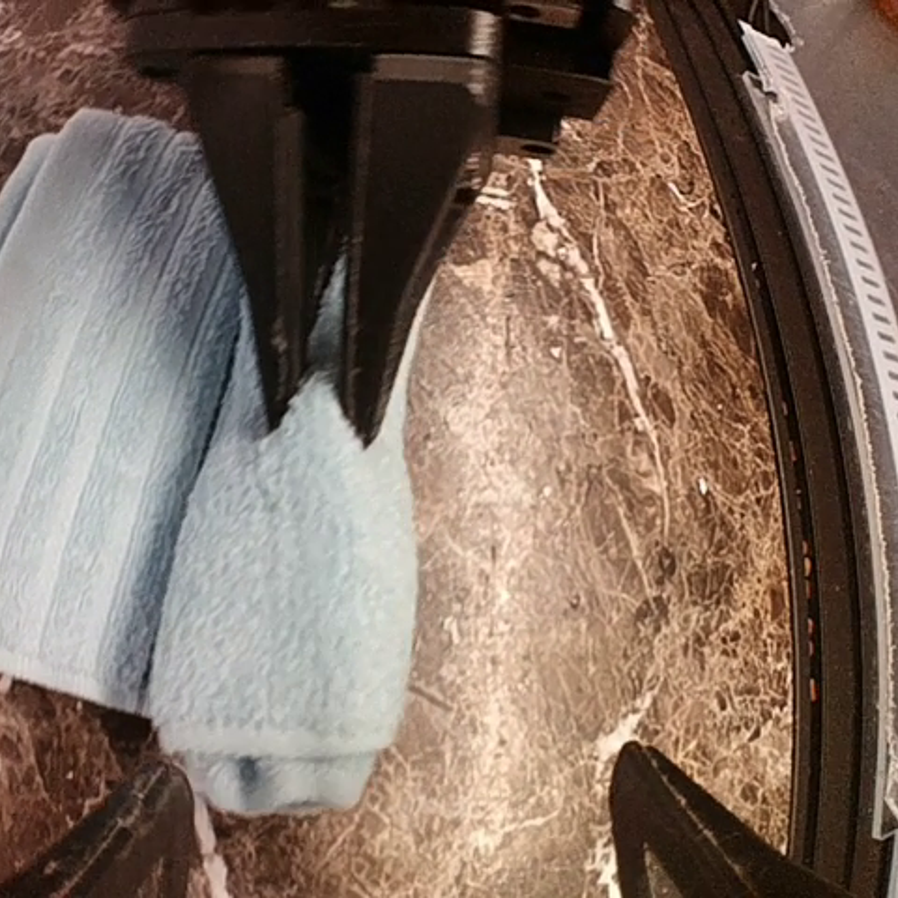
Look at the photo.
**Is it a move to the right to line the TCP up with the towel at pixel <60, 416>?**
no

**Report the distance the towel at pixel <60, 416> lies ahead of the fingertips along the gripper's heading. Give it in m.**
0.074 m

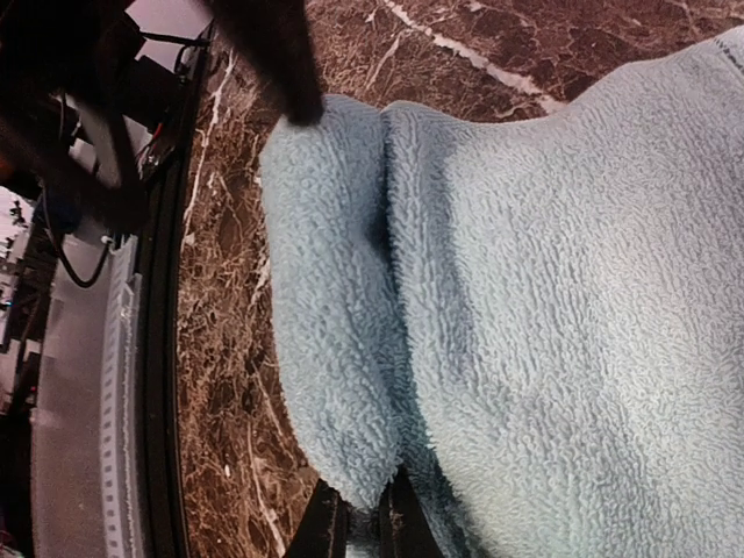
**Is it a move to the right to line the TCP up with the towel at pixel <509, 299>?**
yes

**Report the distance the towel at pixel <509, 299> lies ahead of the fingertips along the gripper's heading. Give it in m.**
0.011 m

